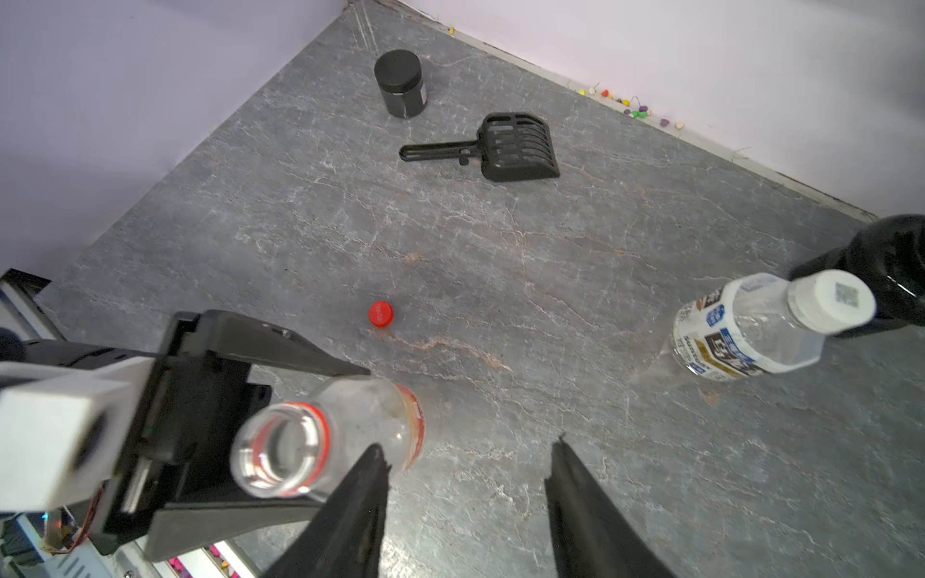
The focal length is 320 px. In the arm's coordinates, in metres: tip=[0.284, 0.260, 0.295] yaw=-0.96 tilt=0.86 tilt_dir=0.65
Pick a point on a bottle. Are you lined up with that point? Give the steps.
Bottle: pixel (300, 444)
Where the gripper would land, going straight down: (479, 437)
Offset right in the picture ≈ -0.070 m
Offset up in the picture ≈ 0.003 m
Picture right, in the arm's axes = (cos(yaw), sin(yaw)) = (cos(-0.96), sin(-0.96)) = (0.574, -0.819)
Picture up, in the arm's axes = (-sin(yaw), cos(yaw)) = (0.819, 0.574)
Move = offset right × picture right + offset up × picture up = -0.070 × (0.574, -0.819) + 0.003 × (0.819, 0.574) = (-0.038, 0.059) m
Target = tip + move = (0.284, 0.260) + (-0.038, 0.059) = (0.246, 0.319) m
Distance to move = √((-0.038)² + 0.059²) = 0.070 m
Lined up (within 0.02 m)? 0.070 ≥ 0.02, so no
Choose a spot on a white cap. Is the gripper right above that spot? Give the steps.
White cap: pixel (830, 299)
Where the gripper would land, going straight down: (479, 437)
Offset right in the picture ≈ 0.194 m
Offset up in the picture ≈ 0.070 m
Picture right, in the arm's axes = (cos(yaw), sin(yaw)) = (cos(-0.96), sin(-0.96)) = (0.574, -0.819)
Picture up, in the arm's axes = (-sin(yaw), cos(yaw)) = (0.819, 0.574)
Move = offset right × picture right + offset up × picture up = 0.194 × (0.574, -0.819) + 0.070 × (0.819, 0.574) = (0.169, -0.119) m
Target = tip + move = (0.284, 0.260) + (0.169, -0.119) = (0.453, 0.141) m
Distance to move = √(0.169² + (-0.119)²) = 0.207 m
Lined up (within 0.02 m)? 0.207 ≥ 0.02, so no
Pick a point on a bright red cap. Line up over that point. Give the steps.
Bright red cap: pixel (380, 311)
Where the gripper would land, going straight down: (479, 437)
Offset right in the picture ≈ -0.120 m
Offset up in the picture ≈ 0.132 m
Picture right, in the arm's axes = (cos(yaw), sin(yaw)) = (cos(-0.96), sin(-0.96)) = (0.574, -0.819)
Picture up, in the arm's axes = (-sin(yaw), cos(yaw)) = (0.819, 0.574)
Move = offset right × picture right + offset up × picture up = -0.120 × (0.574, -0.819) + 0.132 × (0.819, 0.574) = (0.039, 0.174) m
Target = tip + move = (0.284, 0.260) + (0.039, 0.174) = (0.323, 0.434) m
Distance to move = √(0.039² + 0.174²) = 0.178 m
Lined up before moving (within 0.02 m)? 0.178 ≥ 0.02, so no
